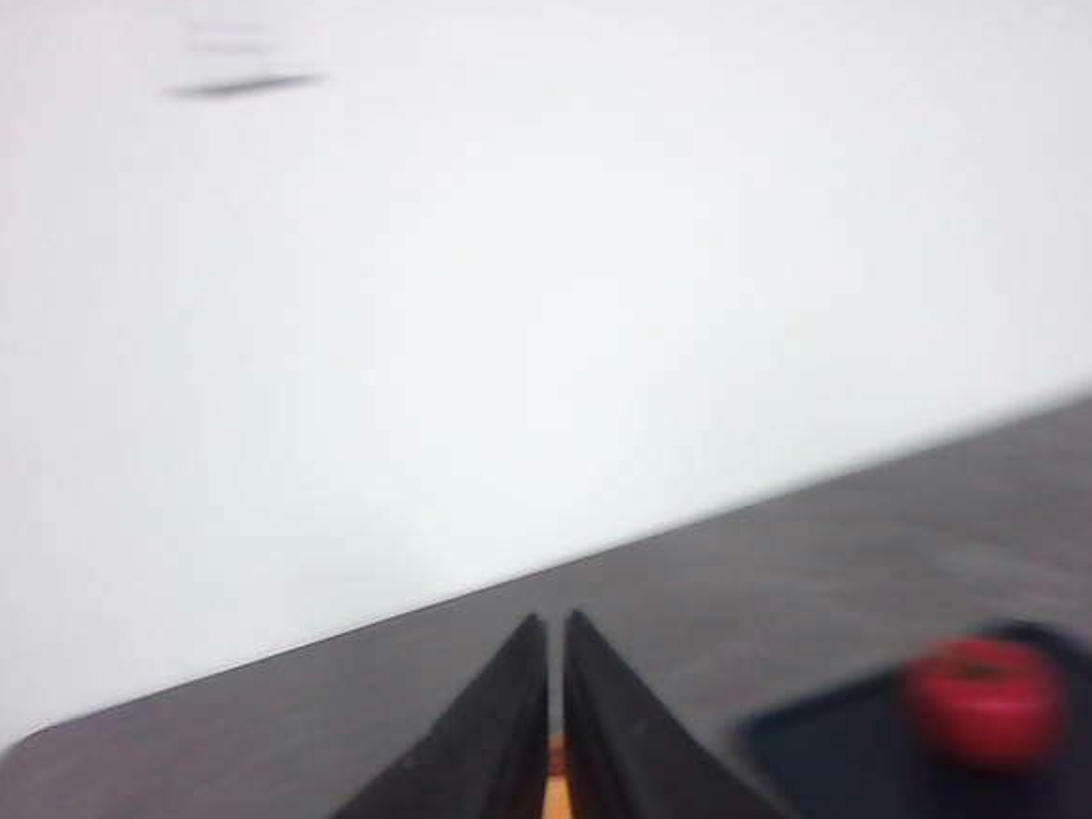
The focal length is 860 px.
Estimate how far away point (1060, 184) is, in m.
0.910
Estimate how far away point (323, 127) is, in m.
0.658
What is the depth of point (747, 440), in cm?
88.3
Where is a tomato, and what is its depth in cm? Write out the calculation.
Location: (982, 696)
Opposite edges: (982, 639), (982, 768)
Size in pixels = 768 − 639 = 129 px
Real size ≈ 7.6 cm
Distance from the camera = focal length × real size / size in pixels = 860 × 7.6 / 129 = 50.7 cm
